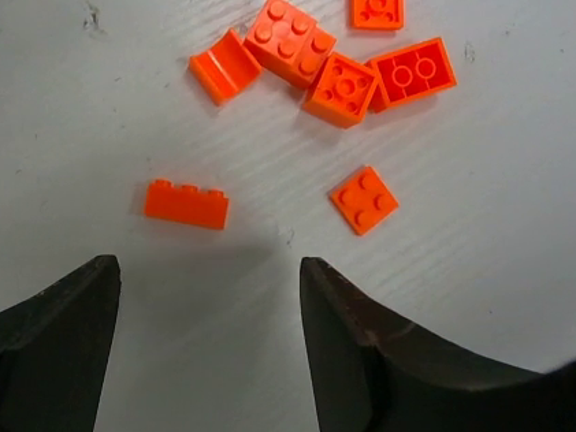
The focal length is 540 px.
(1) What's the range from the camera to the surface at column 491, row 56?
Solution: 18.2 cm
(2) I need to know: is the surface at column 59, row 44 over 26 cm from the camera? Yes or no?
Solution: no
(3) In the actual world, the surface at column 59, row 44 is how far from the surface at column 64, row 369?
Solution: 10.0 cm
